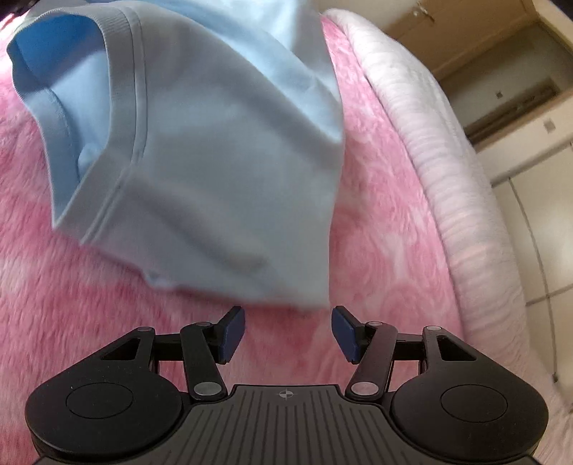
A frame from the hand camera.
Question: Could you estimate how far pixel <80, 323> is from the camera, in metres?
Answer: Depth: 0.118 metres.

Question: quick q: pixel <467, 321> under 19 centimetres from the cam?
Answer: No

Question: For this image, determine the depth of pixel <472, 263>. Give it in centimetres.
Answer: It's 39.8 centimetres away.

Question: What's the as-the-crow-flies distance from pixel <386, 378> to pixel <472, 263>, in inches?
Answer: Roughly 18.4 inches in a straight line.

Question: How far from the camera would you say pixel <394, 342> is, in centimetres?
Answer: Pixel <394, 342> sits about 8.0 centimetres away.

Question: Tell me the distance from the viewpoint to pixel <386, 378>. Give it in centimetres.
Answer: Maybe 6.2 centimetres.

